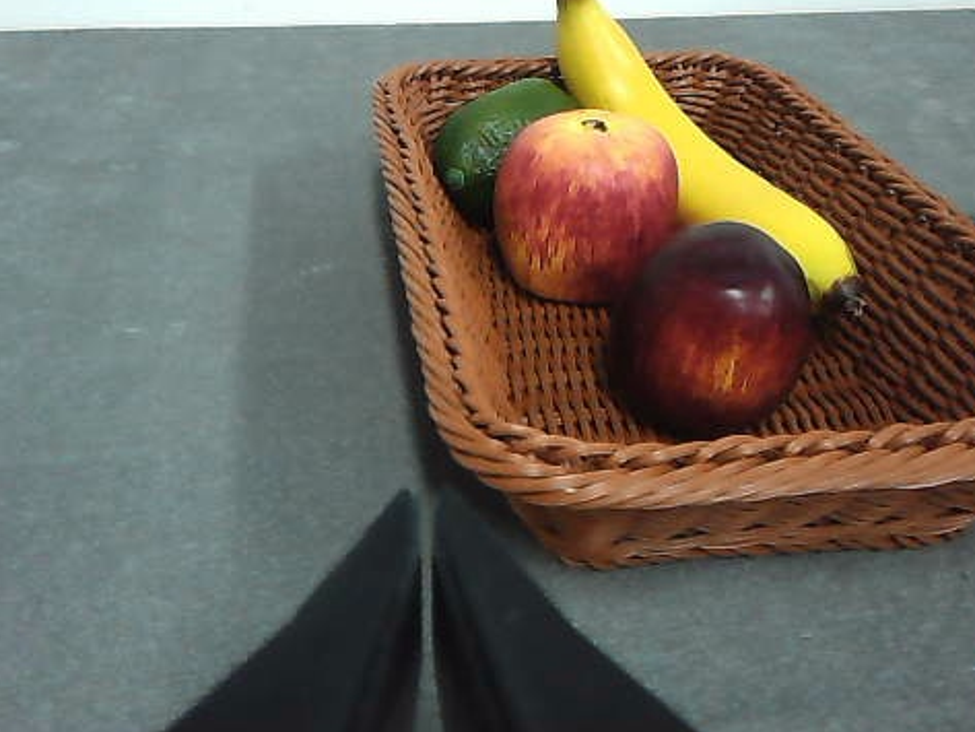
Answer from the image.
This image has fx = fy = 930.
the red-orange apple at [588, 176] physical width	6.8cm
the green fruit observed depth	39.9cm
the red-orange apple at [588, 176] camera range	33.2cm
